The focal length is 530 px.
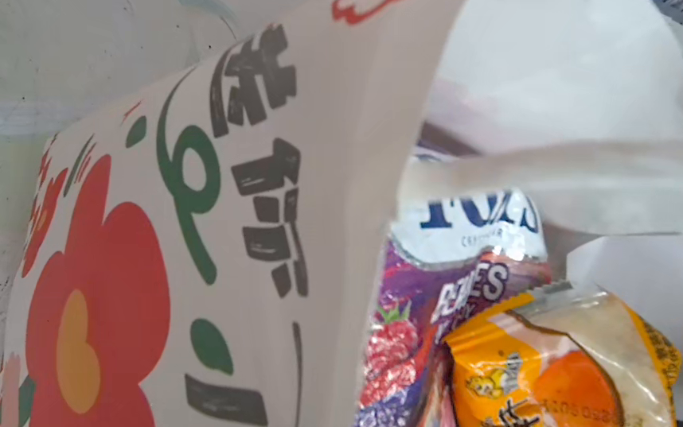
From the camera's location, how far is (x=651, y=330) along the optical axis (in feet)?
0.546

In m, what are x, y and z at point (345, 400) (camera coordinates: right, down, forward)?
(0.000, 0.024, 0.078)

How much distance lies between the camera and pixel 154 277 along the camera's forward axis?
126mm

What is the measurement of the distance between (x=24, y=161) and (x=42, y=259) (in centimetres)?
12.9

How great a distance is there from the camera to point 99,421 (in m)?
0.139

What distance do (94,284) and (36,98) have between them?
200mm

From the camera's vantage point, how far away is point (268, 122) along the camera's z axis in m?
0.103

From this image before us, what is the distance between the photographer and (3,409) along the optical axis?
0.203m

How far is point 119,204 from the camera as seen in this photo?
0.144 metres

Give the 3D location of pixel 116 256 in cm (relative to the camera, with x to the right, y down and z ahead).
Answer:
(-6.1, 1.0, 14.1)

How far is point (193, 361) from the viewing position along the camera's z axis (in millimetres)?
113

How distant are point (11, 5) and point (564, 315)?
325 millimetres

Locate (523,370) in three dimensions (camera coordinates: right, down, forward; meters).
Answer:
(0.048, 0.039, 0.154)

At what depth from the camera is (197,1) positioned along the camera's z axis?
364 millimetres

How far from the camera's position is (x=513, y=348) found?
153 millimetres

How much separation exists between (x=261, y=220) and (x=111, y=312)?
2.58 inches
